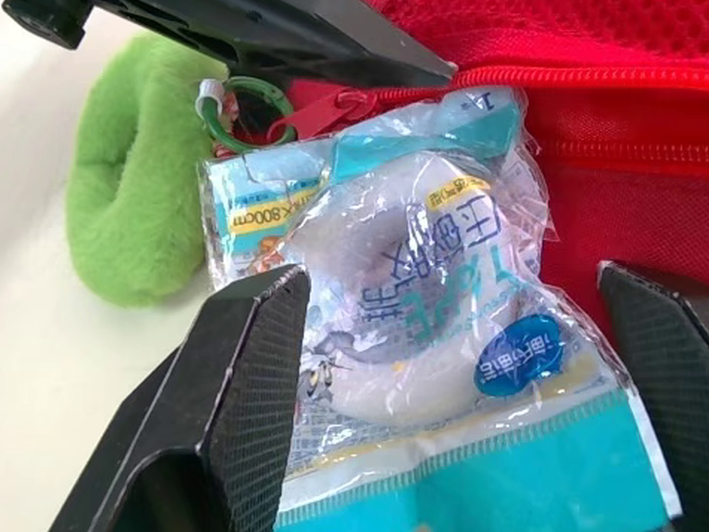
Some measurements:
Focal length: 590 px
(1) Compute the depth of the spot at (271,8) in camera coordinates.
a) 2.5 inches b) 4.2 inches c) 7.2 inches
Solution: b
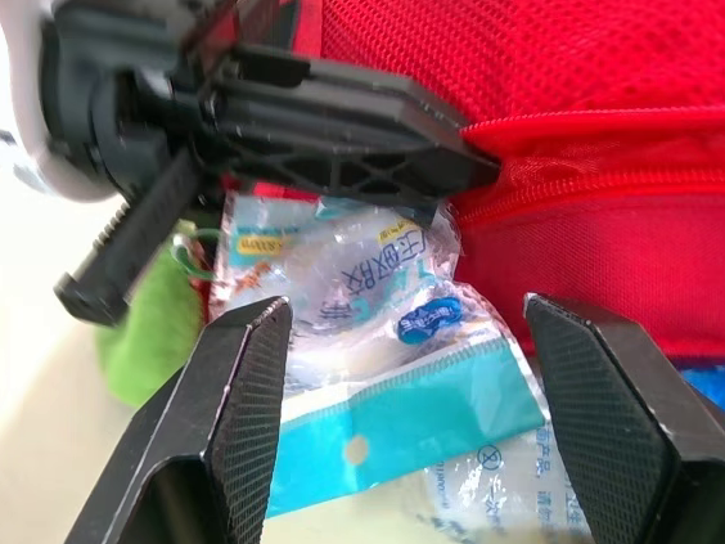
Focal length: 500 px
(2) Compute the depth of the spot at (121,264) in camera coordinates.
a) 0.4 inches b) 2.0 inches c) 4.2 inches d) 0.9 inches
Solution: c
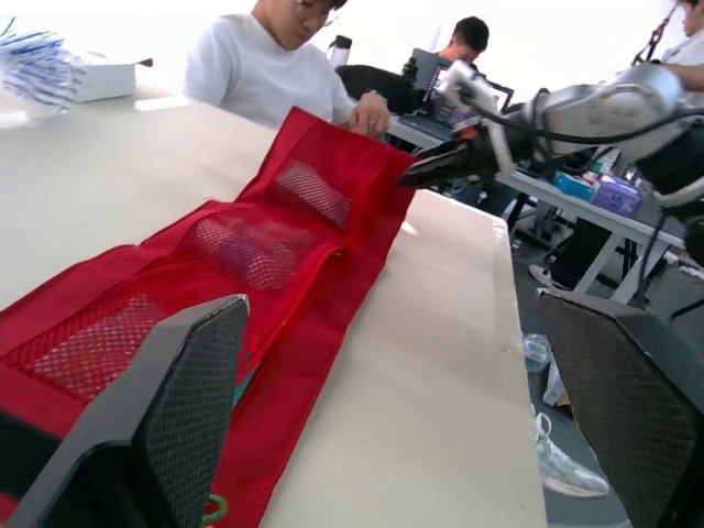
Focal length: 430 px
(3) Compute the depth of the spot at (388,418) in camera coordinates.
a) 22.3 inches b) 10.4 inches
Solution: b
